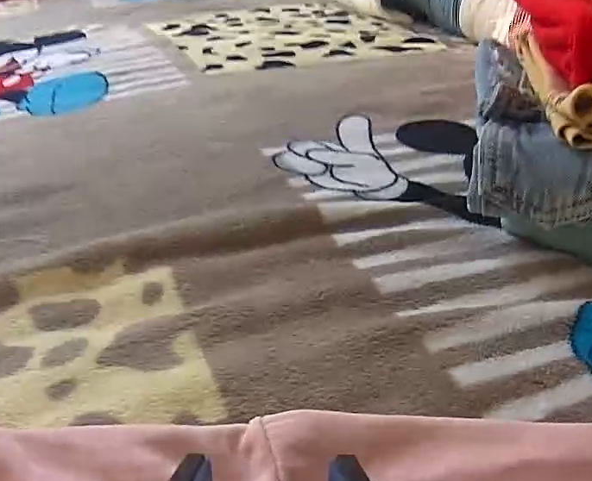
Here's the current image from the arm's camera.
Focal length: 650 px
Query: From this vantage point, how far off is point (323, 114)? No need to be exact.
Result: 47 centimeters
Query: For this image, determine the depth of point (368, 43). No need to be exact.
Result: 65 centimeters
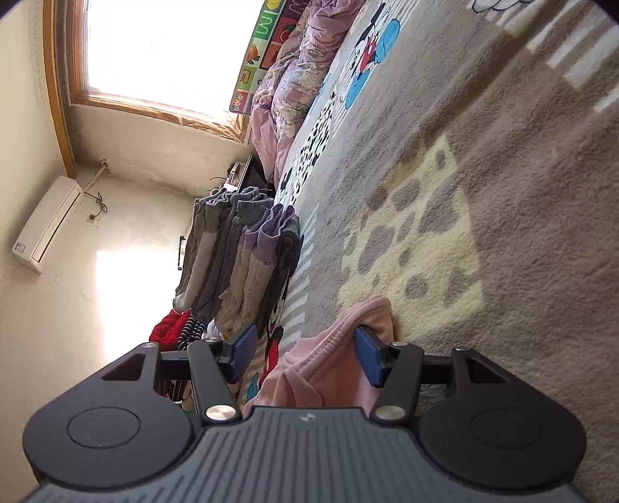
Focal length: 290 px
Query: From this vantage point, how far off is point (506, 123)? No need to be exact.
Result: 10 centimeters
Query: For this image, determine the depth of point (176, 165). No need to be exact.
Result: 207 centimeters
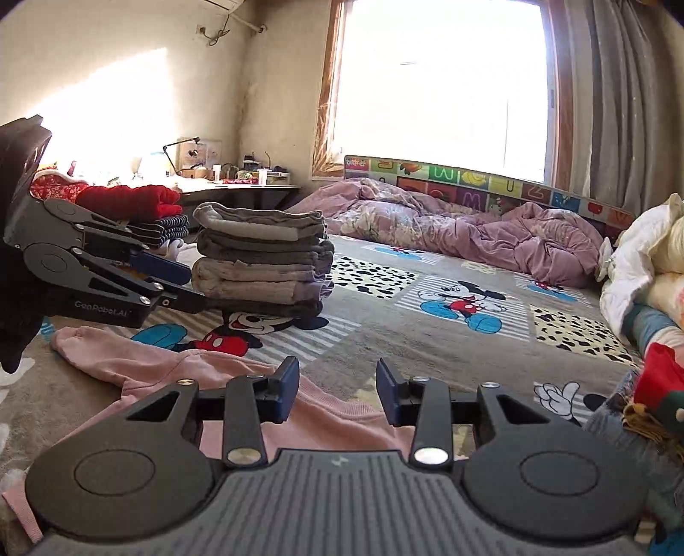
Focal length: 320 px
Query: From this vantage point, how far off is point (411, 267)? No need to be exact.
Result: 102 centimeters
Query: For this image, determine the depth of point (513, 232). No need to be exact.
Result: 128 centimeters
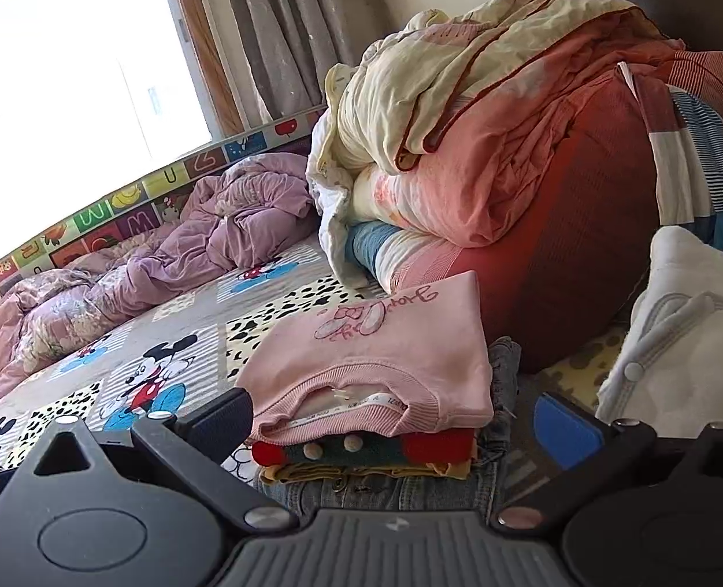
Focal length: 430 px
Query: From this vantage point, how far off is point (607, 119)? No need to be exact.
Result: 37 centimeters
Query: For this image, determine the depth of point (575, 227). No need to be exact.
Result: 40 centimeters
